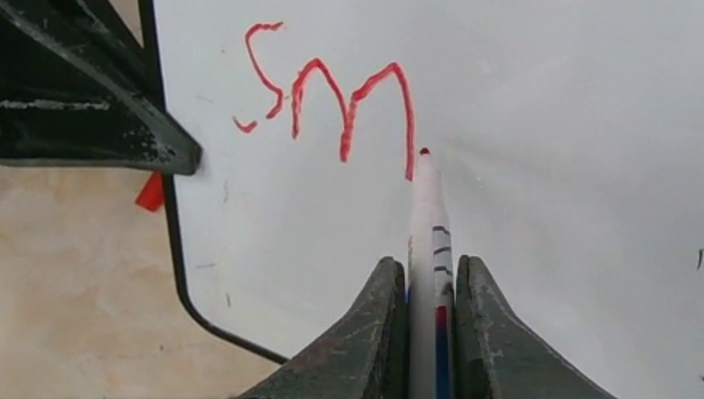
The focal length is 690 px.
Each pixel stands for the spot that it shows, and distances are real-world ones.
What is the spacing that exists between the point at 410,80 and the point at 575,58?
0.165ft

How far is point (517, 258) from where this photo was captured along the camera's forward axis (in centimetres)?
22.2

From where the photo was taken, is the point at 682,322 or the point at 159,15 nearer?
the point at 682,322

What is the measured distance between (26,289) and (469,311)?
33.3 centimetres

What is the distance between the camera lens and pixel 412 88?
20.6cm

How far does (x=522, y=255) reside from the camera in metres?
0.220

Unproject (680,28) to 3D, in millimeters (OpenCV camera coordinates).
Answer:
(80, -42, 158)

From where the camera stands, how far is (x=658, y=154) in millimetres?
178

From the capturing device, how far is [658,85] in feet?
0.552

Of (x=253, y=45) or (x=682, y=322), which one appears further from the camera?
(x=253, y=45)

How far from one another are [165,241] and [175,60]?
5.80 inches

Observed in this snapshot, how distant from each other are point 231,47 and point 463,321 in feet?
0.506

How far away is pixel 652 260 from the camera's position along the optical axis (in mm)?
197

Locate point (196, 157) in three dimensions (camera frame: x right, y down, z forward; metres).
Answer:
(-0.056, -0.016, 0.265)

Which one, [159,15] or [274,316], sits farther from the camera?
[274,316]

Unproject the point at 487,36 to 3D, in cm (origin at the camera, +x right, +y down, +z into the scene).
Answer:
(3.7, -4.4, 18.4)

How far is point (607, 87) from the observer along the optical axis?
175 mm

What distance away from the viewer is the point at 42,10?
248 mm

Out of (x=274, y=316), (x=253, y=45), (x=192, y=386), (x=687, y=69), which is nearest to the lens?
(x=687, y=69)

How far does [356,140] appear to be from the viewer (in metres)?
0.227

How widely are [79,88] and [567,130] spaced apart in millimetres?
172

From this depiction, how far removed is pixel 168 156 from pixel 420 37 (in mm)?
113

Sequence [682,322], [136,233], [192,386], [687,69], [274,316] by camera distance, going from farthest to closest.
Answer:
1. [136,233]
2. [192,386]
3. [274,316]
4. [682,322]
5. [687,69]
